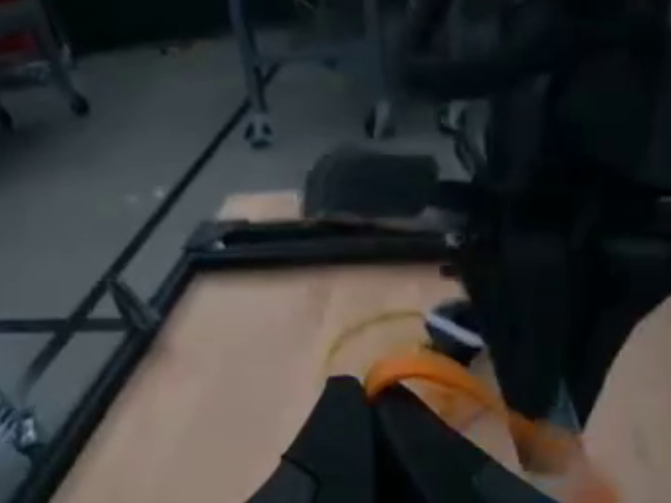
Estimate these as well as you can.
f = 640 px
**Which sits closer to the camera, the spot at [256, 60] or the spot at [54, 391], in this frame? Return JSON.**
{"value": "spot at [54, 391]"}

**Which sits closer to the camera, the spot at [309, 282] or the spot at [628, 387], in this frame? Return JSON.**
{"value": "spot at [628, 387]"}

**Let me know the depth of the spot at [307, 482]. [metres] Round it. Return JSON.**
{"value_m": 0.07}

